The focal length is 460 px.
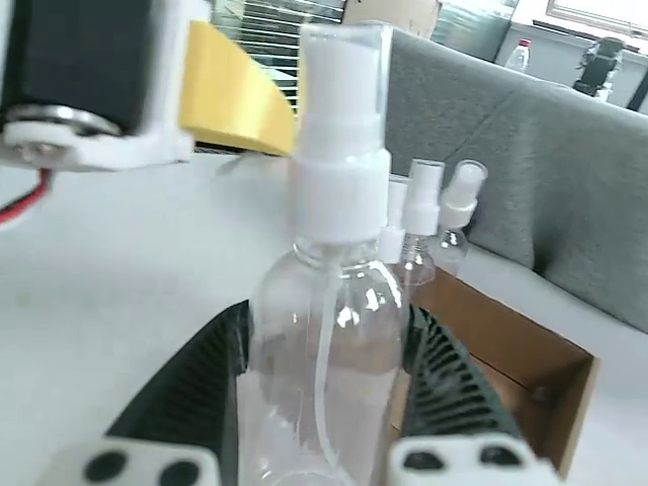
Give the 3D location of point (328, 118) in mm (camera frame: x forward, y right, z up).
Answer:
(93, -1, 25)

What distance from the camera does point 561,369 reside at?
0.994 ft

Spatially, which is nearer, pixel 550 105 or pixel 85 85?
pixel 85 85

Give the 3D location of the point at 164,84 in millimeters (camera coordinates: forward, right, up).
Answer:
(97, -35, 34)

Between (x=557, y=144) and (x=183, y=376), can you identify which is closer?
(x=183, y=376)

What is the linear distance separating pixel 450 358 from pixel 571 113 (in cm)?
33.0

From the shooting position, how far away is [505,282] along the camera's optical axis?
45.6 centimetres

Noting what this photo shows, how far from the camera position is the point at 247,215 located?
444 millimetres

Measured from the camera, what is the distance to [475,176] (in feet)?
0.876

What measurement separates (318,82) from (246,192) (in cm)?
40.3

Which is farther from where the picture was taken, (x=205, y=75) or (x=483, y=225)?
(x=483, y=225)

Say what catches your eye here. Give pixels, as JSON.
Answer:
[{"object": "clear bottle", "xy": [327, 314]}]

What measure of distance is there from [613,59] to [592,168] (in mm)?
557

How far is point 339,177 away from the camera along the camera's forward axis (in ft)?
0.318

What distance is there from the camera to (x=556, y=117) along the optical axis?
0.370 m

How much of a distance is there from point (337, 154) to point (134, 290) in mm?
267

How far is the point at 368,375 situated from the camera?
12.2 cm

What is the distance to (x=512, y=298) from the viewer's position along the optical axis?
1.434 feet
